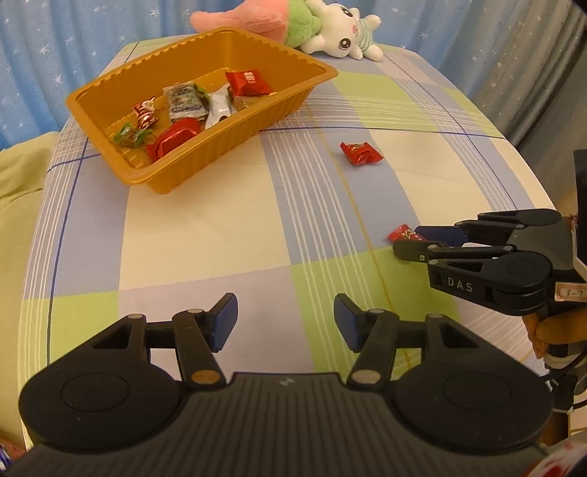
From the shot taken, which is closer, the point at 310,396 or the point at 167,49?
the point at 310,396

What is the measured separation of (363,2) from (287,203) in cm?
72.5

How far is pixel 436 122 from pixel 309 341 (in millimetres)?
410

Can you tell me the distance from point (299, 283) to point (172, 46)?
1.143 feet

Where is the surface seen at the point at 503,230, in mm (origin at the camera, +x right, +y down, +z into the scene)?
(177, -2, 173)

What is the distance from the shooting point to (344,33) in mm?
416

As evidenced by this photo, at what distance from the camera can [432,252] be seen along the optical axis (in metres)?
0.18

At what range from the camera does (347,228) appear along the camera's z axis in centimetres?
25.3

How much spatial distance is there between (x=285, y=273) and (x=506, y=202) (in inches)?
14.01

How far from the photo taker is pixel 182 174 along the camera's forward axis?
238 mm

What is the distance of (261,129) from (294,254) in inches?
6.48

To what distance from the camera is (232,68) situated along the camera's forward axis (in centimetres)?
37.0

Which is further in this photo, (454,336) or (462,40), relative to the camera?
(462,40)

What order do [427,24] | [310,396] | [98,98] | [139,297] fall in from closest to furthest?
[310,396]
[139,297]
[98,98]
[427,24]

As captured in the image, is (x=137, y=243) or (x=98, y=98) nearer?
(x=137, y=243)

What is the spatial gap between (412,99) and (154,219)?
18.21 inches

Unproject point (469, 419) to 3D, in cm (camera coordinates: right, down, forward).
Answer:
(3.9, 4.0, 3.8)

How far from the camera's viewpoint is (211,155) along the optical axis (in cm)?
25.8

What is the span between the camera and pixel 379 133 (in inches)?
13.44

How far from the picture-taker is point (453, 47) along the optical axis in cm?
68.5

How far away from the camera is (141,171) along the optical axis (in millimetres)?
178

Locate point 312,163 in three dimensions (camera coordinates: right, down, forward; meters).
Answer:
(0.027, -0.076, 0.292)

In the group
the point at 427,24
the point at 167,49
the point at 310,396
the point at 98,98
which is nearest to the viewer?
the point at 310,396
